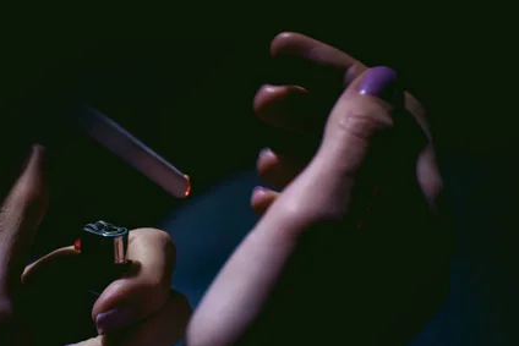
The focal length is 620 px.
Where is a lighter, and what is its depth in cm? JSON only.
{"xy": [92, 278], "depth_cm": 23.8}
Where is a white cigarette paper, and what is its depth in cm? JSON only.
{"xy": [132, 152], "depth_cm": 23.5}
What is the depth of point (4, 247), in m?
0.24
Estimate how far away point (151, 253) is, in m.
0.24
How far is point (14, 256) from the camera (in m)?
0.24
